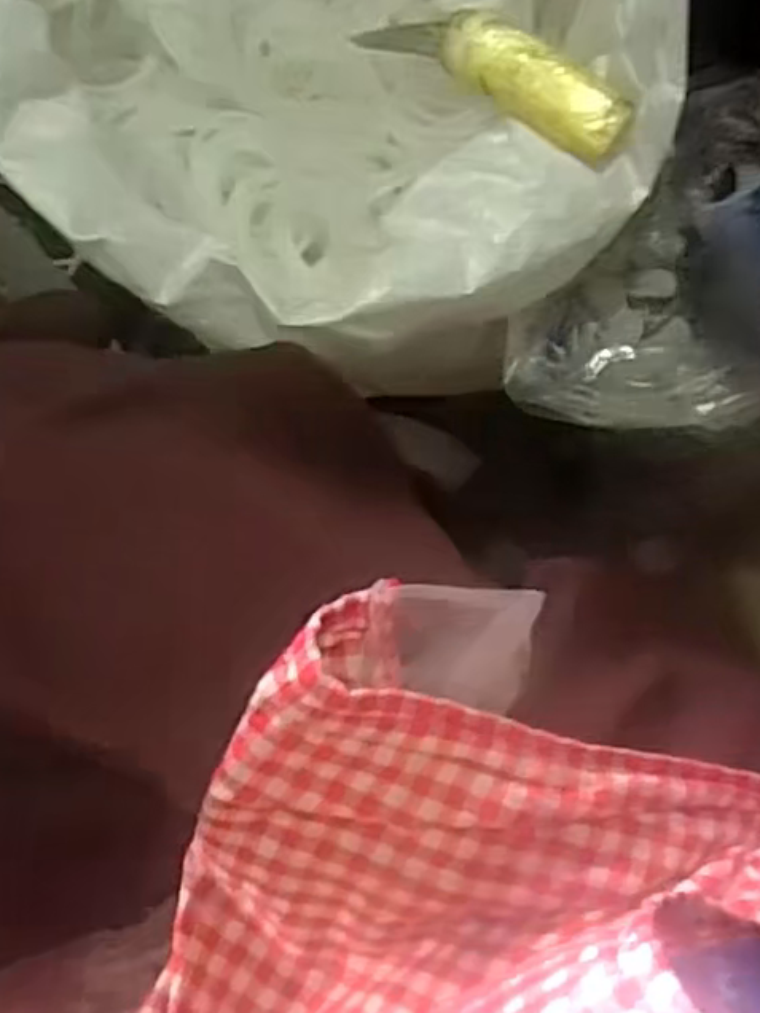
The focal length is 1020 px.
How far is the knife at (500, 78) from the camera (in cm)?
52.5
